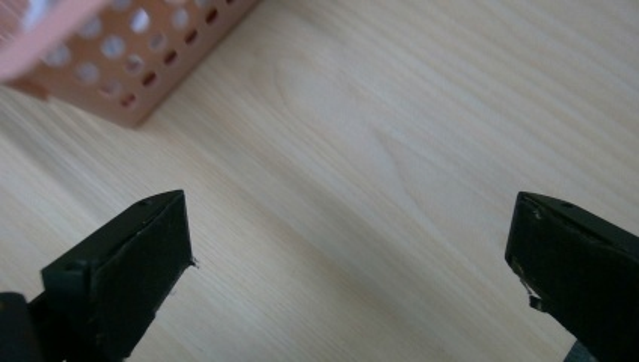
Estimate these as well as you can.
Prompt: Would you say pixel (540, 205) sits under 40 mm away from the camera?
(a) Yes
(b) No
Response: b

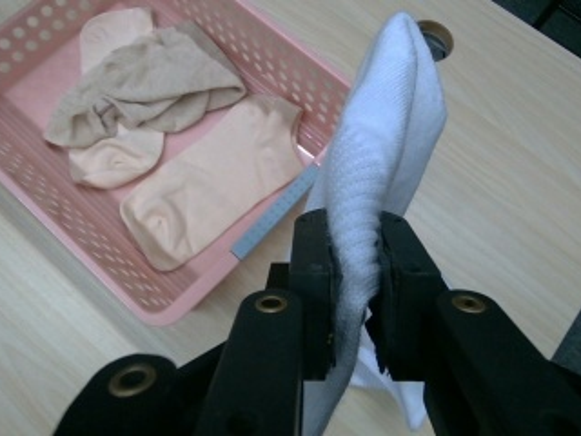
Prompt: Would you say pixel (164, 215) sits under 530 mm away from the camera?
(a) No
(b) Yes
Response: b

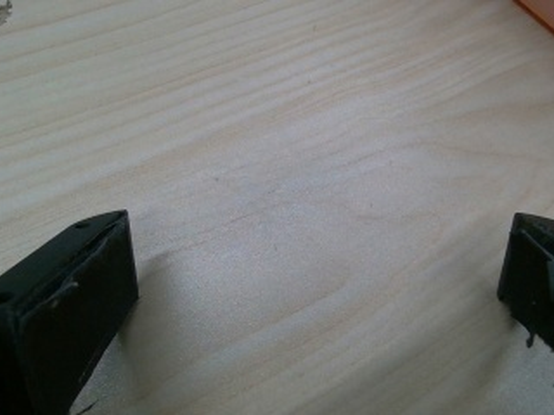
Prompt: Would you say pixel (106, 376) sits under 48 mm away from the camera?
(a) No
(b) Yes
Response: a

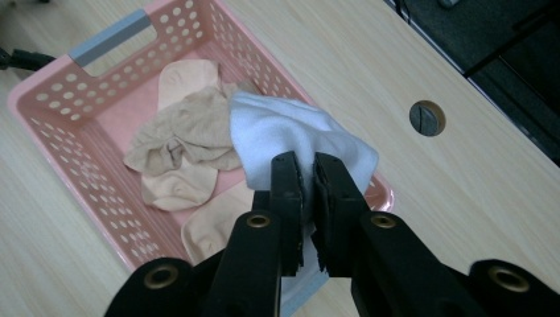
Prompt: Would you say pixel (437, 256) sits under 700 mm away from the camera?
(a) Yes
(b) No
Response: a

